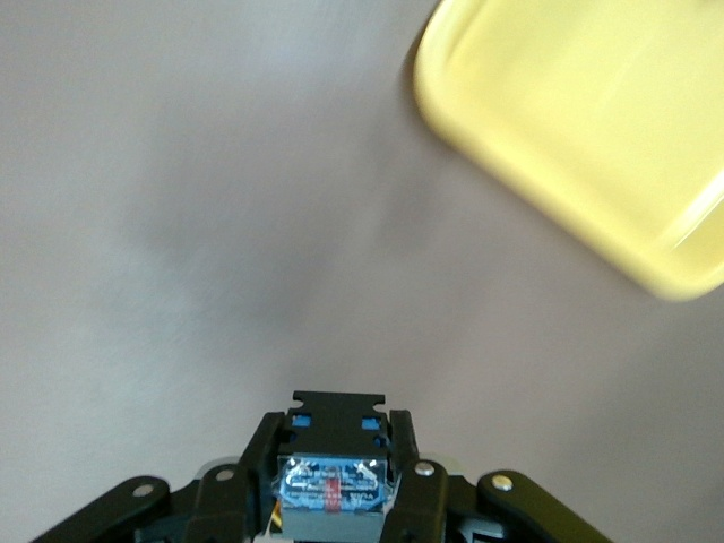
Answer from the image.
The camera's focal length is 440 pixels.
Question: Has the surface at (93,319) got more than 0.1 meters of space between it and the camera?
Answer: Yes.

